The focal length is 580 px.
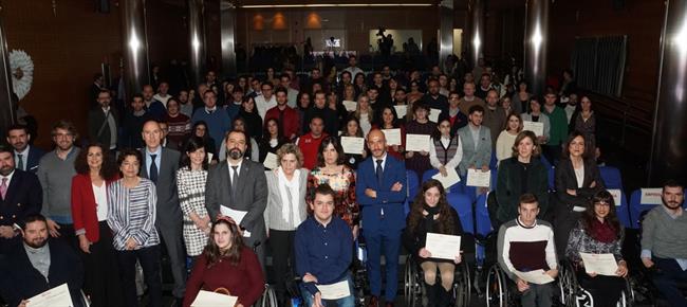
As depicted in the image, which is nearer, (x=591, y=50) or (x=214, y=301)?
(x=214, y=301)

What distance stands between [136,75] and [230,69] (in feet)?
36.2

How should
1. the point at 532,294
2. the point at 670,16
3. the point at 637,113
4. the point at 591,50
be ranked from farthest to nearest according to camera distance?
the point at 591,50
the point at 637,113
the point at 670,16
the point at 532,294

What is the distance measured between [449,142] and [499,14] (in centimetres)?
2305

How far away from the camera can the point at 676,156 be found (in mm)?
8023

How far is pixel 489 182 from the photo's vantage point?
7.05m

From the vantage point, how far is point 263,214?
5816mm

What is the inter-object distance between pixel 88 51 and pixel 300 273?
11568mm

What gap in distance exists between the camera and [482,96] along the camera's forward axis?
1091 centimetres

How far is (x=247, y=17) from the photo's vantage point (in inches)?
1101

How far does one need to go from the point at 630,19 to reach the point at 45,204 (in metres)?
13.6

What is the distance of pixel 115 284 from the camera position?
5.58 metres

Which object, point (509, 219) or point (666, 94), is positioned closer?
point (509, 219)

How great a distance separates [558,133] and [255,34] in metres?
21.4

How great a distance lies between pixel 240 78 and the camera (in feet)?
42.7

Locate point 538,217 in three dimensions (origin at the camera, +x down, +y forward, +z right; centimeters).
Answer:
(66, 606, 202)

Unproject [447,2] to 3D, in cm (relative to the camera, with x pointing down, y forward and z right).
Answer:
(-576, 2236, 398)

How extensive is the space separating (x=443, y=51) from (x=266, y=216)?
1817cm

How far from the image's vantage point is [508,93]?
1137cm

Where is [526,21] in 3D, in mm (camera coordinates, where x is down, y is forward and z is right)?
(-2821, 12531, 3931)

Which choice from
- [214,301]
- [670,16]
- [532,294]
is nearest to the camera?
[214,301]

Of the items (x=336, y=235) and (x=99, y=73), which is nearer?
(x=336, y=235)

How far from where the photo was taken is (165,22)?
21922 mm
